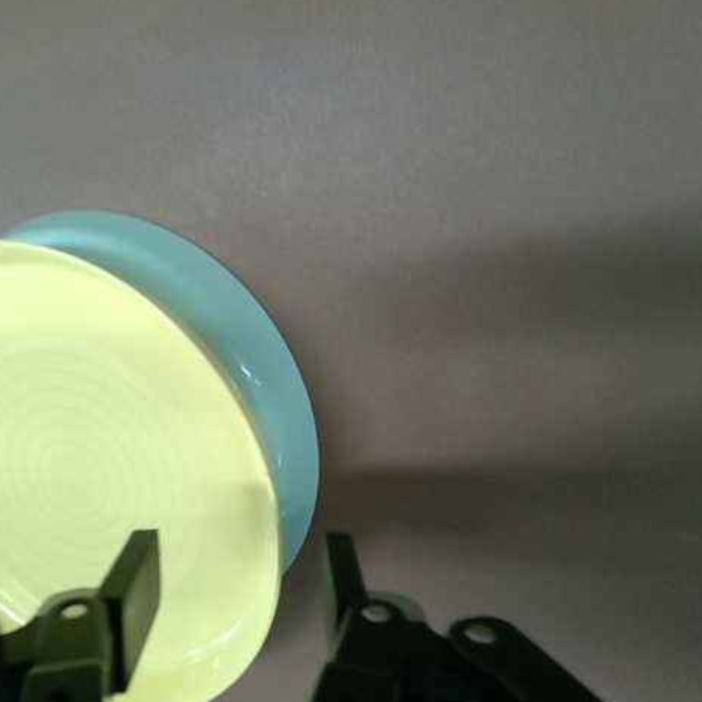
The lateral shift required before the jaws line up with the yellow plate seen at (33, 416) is 3.5 in left.
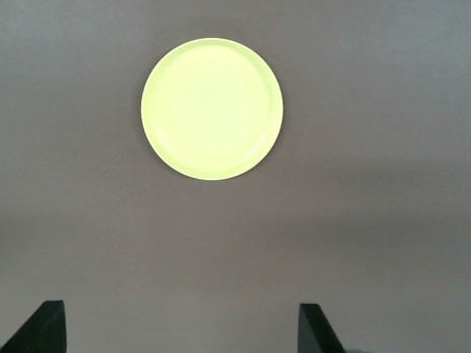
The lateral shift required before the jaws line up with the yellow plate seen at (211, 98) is 0.5 in right.
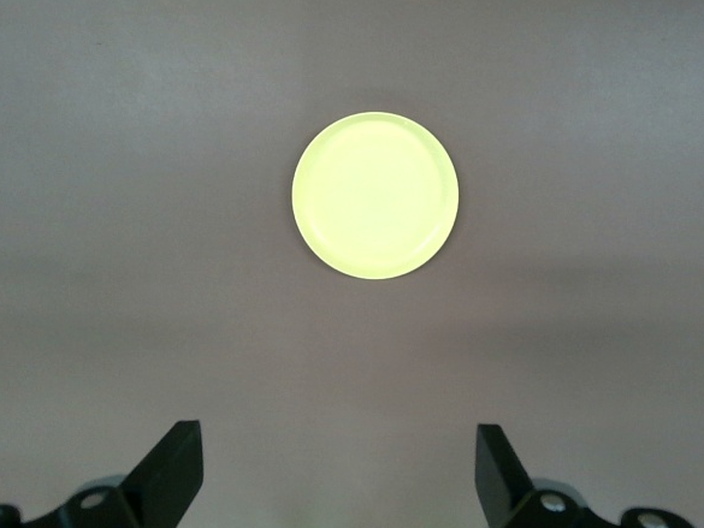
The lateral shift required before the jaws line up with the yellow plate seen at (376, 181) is 0.6 in right.
